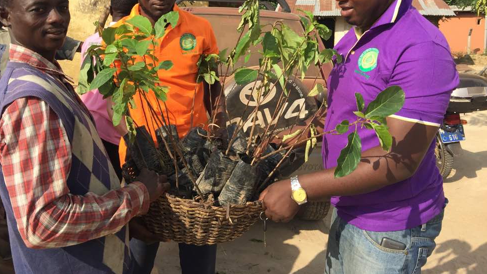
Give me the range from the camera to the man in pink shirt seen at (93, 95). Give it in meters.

3.65 meters

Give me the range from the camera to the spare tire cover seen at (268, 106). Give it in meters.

3.90 meters

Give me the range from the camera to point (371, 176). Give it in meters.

2.44 meters

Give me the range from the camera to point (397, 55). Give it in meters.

2.44 meters

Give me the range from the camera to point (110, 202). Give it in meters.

2.30 meters

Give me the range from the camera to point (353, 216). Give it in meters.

2.65 meters

